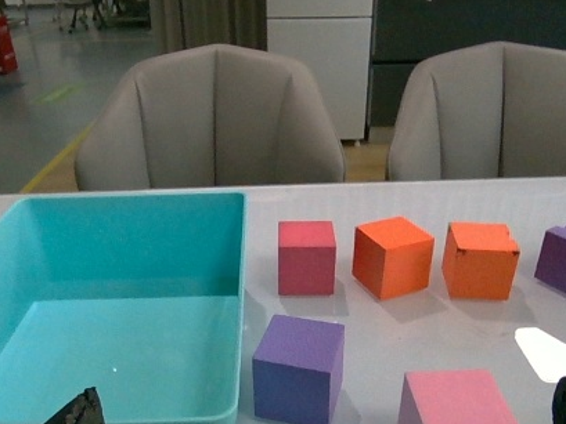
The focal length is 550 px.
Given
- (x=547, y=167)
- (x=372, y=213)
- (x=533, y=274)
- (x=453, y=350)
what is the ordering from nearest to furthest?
(x=453, y=350) → (x=533, y=274) → (x=372, y=213) → (x=547, y=167)

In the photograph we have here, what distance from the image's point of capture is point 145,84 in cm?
105.0

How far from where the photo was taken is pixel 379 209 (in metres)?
0.79

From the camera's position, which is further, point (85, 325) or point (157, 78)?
point (157, 78)

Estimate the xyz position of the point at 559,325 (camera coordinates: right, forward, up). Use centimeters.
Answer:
(26.8, 53.3, -11.0)

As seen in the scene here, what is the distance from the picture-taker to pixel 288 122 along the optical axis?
39.36 inches

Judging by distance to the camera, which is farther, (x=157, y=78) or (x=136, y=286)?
(x=157, y=78)

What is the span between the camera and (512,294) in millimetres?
581

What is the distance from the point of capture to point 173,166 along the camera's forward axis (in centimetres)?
106.4

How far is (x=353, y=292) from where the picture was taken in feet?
1.94

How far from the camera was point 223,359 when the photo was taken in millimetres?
485

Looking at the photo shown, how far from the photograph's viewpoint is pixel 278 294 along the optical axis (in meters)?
0.58

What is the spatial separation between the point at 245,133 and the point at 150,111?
0.611 ft

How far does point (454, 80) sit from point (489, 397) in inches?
30.92

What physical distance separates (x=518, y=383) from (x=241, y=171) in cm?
68.5

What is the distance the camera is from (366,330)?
529 millimetres

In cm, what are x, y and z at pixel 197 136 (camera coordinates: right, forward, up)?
(-16.3, 106.1, 14.2)

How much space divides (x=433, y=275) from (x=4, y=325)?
448mm

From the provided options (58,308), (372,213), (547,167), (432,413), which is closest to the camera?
(432,413)

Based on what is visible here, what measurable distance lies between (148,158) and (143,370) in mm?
649

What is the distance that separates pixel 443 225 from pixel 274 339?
1.310ft

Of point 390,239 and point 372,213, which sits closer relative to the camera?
point 390,239

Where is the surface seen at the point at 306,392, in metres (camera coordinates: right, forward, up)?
(0.017, 0.393, -0.132)
